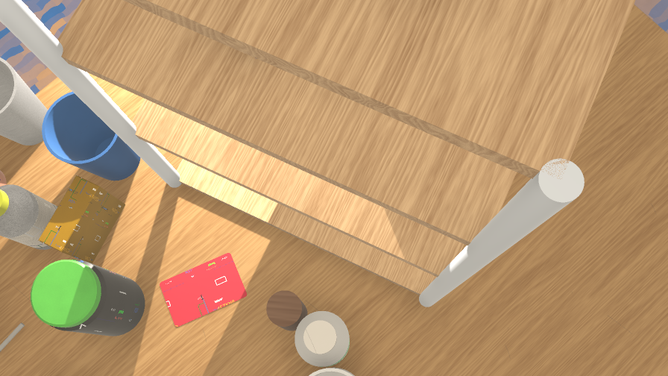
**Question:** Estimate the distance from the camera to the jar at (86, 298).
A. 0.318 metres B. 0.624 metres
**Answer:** B

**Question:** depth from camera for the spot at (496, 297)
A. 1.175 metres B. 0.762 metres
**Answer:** B

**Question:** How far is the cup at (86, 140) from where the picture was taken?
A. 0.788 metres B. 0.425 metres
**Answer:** A

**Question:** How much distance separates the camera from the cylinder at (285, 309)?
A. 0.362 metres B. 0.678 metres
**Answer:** B

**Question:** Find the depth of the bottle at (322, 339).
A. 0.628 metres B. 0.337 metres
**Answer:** A

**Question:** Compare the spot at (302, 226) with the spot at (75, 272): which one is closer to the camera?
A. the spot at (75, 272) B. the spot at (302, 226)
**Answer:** A

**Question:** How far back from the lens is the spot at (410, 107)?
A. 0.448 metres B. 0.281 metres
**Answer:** B

